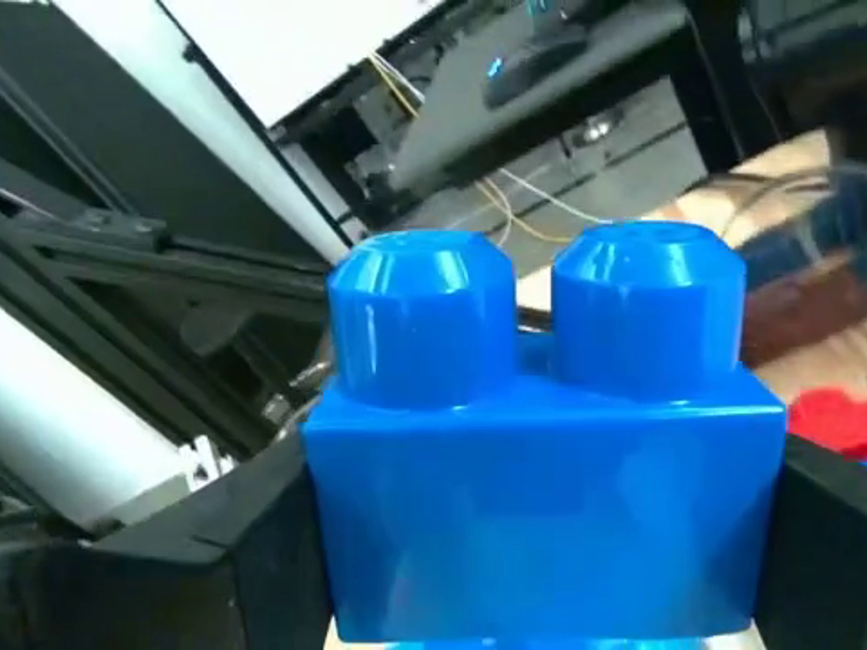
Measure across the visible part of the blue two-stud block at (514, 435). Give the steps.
True size: about 6.3 cm
Edge pixels: (304, 437), (784, 434)
Apparent size = sqrt((784 - 304)^2 + (437 - 434)^2) = 480 px
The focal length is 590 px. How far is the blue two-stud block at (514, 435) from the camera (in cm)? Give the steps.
Depth = focal length * true size / apparent size = 590 * 6.3 / 480 = 7.7 cm
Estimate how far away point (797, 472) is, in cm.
7.5
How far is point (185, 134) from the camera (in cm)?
259.8
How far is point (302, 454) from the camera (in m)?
0.081
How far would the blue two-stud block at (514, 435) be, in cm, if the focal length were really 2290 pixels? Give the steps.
Depth = focal length * true size / apparent size = 2290 * 6.3 / 480 = 30.1 cm
